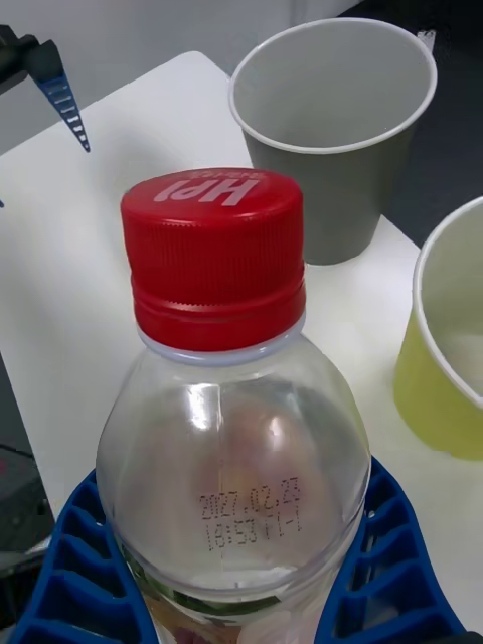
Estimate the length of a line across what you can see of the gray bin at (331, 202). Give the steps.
Actual size ≈ 20.2 cm
Edges: (230, 91), (401, 166)
Size in pixels = sqrt((401 - 230)^2 + (166 - 91)^2) = 187 px
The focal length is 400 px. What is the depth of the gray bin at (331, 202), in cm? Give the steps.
Depth = focal length * actual size / size in pixels = 400 * 20.2 / 187 = 43.2 cm
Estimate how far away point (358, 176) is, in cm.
40.1
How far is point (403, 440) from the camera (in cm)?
46.0
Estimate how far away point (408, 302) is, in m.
0.532
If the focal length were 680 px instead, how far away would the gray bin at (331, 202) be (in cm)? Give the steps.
Depth = focal length * actual size / size in pixels = 680 * 20.2 / 187 = 73.5 cm
